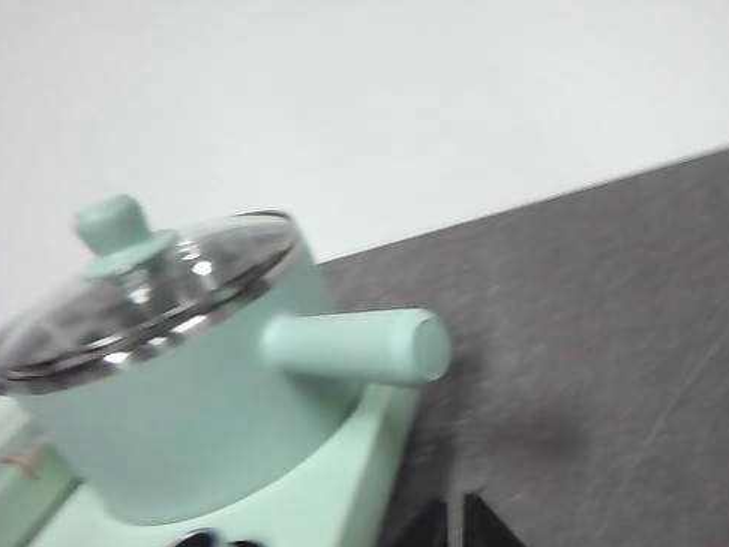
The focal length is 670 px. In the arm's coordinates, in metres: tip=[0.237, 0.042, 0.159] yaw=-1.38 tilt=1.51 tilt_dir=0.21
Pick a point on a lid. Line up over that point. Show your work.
Lid: at (150, 285)
Spot straight below the gripper: below the image
Offset right in the image ≈ -0.138 m
Offset up in the image ≈ 0.202 m
Image right, in the arm's axes = (cos(yaw), sin(yaw)) = (cos(-1.38), sin(-1.38)) = (0.190, -0.982)
Image up, in the arm's axes = (-sin(yaw), cos(yaw)) = (0.982, 0.190)
Move = offset right × image right + offset up × image up = -0.138 × (0.190, -0.982) + 0.202 × (0.982, 0.190) = (0.172, 0.174) m
Target = tip + move = (0.237, 0.042) + (0.172, 0.174) = (0.409, 0.216) m
Distance to move = √(0.172² + 0.174²) = 0.245 m
Lined up already (within 0.02 m)? 0.245 ≥ 0.02, so no
